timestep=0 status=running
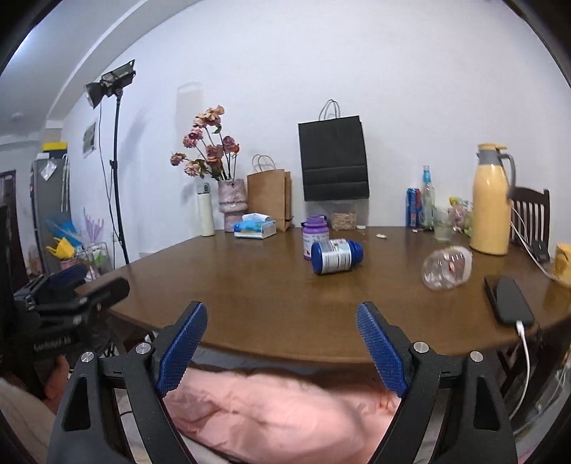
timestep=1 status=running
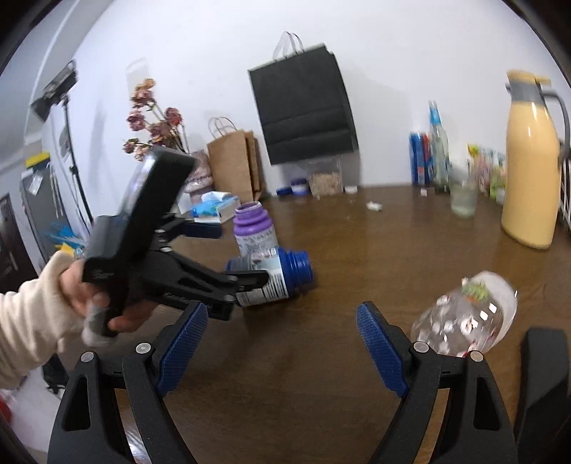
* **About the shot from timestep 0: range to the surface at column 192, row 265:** 53.9 centimetres
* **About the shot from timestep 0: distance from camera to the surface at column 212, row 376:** 25.0 centimetres
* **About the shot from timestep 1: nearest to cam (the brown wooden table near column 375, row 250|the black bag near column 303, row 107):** the brown wooden table
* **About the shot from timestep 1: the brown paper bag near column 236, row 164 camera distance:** 70.2 centimetres
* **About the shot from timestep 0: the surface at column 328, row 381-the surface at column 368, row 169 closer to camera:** the surface at column 328, row 381
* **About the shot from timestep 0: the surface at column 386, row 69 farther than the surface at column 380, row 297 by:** 37.1 centimetres
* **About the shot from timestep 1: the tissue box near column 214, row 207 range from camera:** 60.7 centimetres
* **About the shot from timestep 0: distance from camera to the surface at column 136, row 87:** 106.2 centimetres
